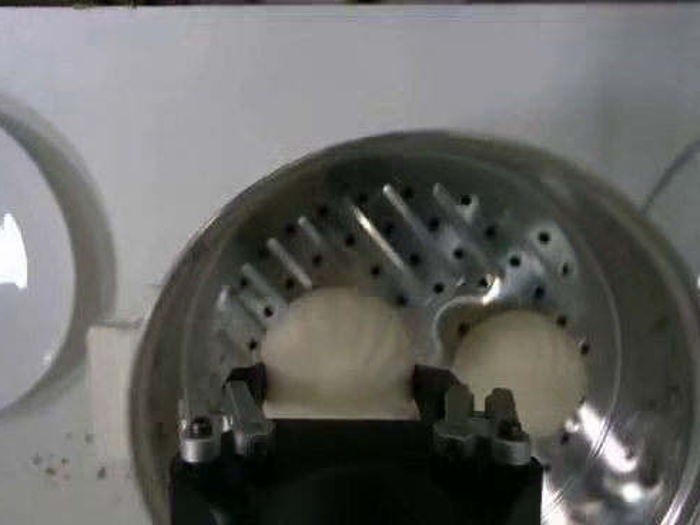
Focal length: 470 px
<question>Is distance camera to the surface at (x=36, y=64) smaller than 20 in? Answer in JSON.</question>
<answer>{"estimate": true}</answer>
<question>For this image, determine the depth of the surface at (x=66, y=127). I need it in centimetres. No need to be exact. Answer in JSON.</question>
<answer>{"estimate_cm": 36}</answer>
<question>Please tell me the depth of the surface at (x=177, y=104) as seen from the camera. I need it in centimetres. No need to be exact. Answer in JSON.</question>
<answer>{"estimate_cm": 36}</answer>
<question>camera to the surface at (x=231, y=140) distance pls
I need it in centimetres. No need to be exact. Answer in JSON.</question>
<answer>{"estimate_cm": 36}</answer>
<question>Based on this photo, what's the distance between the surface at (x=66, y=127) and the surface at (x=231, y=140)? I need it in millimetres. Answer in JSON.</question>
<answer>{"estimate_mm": 135}</answer>
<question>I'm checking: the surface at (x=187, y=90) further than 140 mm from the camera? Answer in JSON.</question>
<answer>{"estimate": true}</answer>
